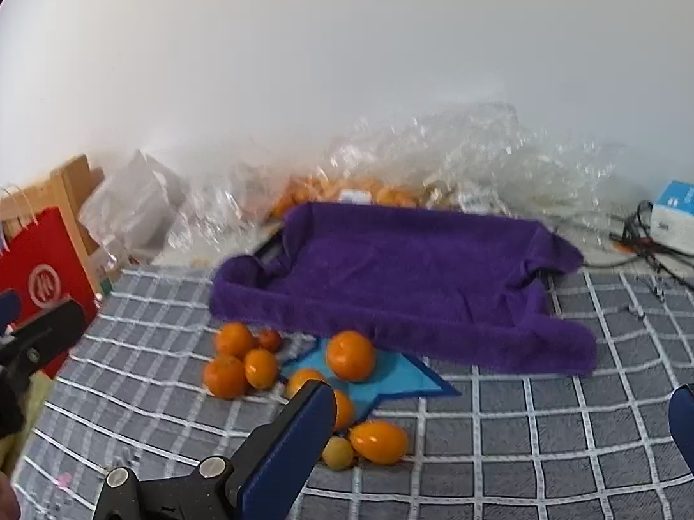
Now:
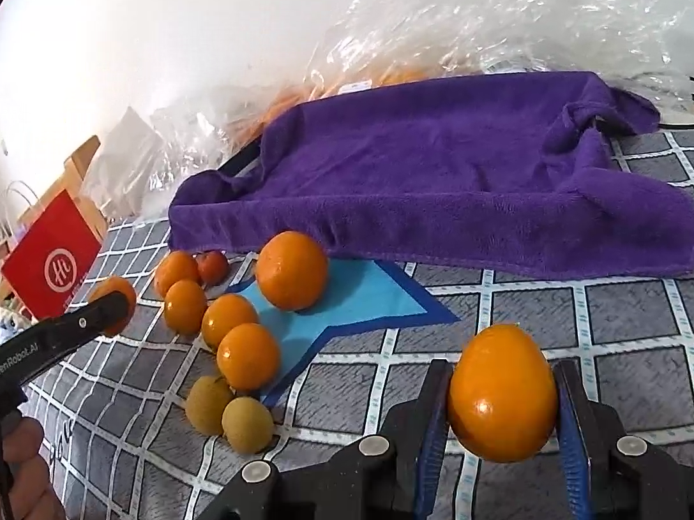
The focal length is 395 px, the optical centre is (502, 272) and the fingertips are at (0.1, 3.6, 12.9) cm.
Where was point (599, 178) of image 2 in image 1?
[541, 322]
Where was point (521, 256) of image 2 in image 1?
[495, 359]
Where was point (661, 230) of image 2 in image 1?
[573, 350]
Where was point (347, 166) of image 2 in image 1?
[362, 272]
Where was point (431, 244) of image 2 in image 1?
[442, 348]
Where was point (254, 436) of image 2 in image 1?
[348, 457]
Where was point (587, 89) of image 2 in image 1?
[535, 238]
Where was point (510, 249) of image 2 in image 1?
[489, 355]
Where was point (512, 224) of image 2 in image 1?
[493, 343]
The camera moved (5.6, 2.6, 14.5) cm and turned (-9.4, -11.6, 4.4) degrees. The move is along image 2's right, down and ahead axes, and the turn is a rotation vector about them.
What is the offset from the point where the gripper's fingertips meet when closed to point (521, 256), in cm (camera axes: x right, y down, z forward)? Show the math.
Same point in image 1: (495, 359)
Lens distortion: small
Corrected for the turn = (495, 359) rotated by (9.4, 11.6, -4.4) degrees = (579, 291)
Shift in x = 579 - 521 = 58 px
Pixels from centre = 579 - 502 = 77 px
Depth = (focal length · move right - pixels from centre · move ahead) / shift = (395 · 5.6 - 77 · 14.5) / 58 = (2212 - 1116.5) / 58 = 1095.5 / 58 = 18.9 cm
Right of the camera = (x - centre x) · depth / focal length = (521 - 502) · 18.9 / 395 = 0.9 cm
Down from the camera = (y - centre y) · depth / focal length = (256 - 272) · 18.9 / 395 = -0.8 cm
From the fingertips = (right, down, depth) - fingertips = (0.9, -0.8, 18.9) - (0.1, 3.6, 12.9) = (0.8, -4.4, 6.0) cm
Would the fingertips close on that exact spot? no
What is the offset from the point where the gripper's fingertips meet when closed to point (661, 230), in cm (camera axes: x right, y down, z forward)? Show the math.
Same point in image 1: (573, 350)
Lens distortion: too large to triangulate
Depth by eye ≈ 16.9 cm
Right of the camera ≈ 7.3 cm
Down from the camera ≈ -1.9 cm
From the fingertips = (right, down, depth) - fingertips = (7.3, -1.9, 16.9) - (0.1, 3.6, 12.9) = (7.2, -5.5, 4.0) cm
Would the fingertips close on that exact spot? no
